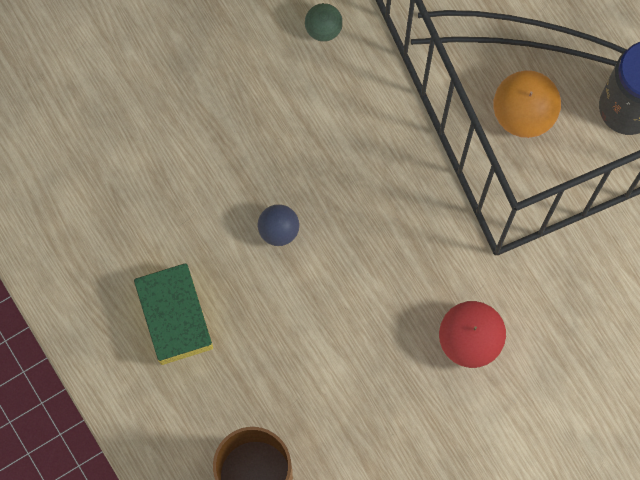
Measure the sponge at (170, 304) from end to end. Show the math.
Real size ≈ 9.1 cm
Opposite edges: (160, 271), (186, 357)
Apparent size = √((186 - 160)² + (357 - 271)²) = 90 px
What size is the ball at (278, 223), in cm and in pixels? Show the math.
Real size ≈ 4.1 cm
Opposite edges: (278, 204), (278, 245)
Apparent size = 245 - 204 = 41 px
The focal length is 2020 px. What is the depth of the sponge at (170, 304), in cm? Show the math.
Distance = focal length × real size / apparent size = 2020 × 9.1 / 90 = 204.2 cm
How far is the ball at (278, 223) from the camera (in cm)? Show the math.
Distance = focal length × real size / apparent size = 2020 × 4.1 / 41 = 202.0 cm
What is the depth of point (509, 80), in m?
2.058
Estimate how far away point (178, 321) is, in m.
2.023
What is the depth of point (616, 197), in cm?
207.9
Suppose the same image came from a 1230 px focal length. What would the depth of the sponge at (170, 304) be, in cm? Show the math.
Distance = focal length × real size / apparent size = 1230 × 9.1 / 90 = 124.4 cm
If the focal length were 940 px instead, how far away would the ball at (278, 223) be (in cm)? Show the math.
Distance = focal length × real size / apparent size = 940 × 4.1 / 41 = 94.0 cm
